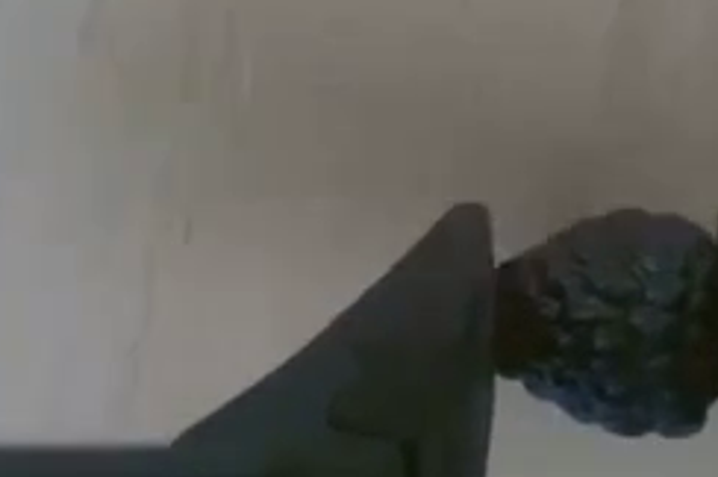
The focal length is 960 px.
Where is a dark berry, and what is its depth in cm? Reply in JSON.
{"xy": [610, 325], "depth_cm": 9.8}
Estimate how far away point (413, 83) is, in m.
0.114
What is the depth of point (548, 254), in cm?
10.3
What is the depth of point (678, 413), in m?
0.098
